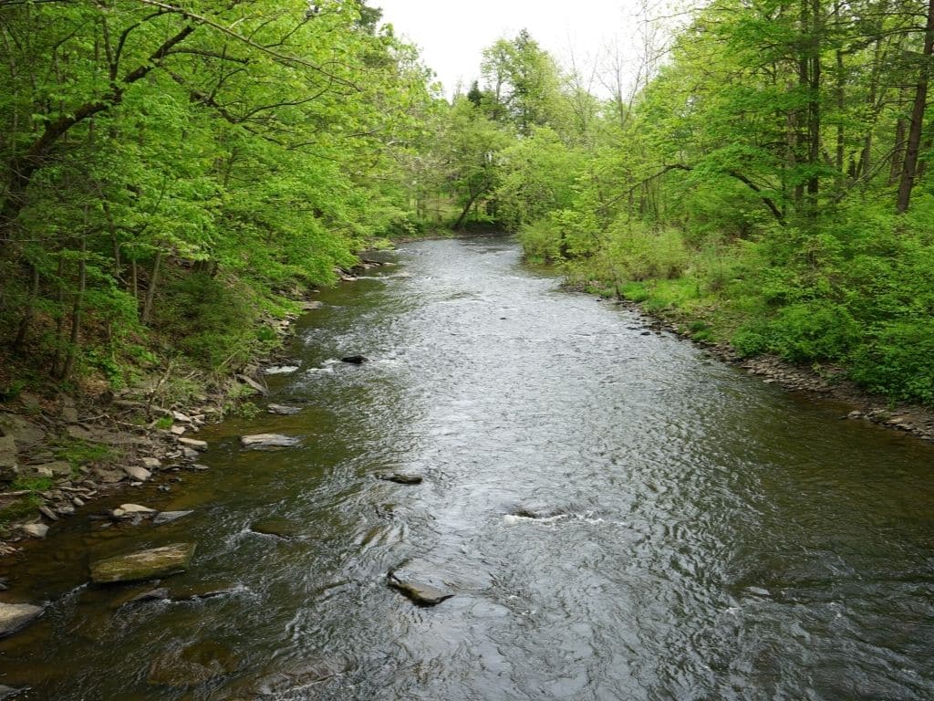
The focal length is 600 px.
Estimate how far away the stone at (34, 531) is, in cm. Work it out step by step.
Opposite edges: (20, 529), (48, 529)
Real span ≈ 35.1 cm
Apparent span = 48 − 20 = 28 px
Depth = focal length × real span / apparent span = 600 × 35.1 / 28 = 752.1 cm
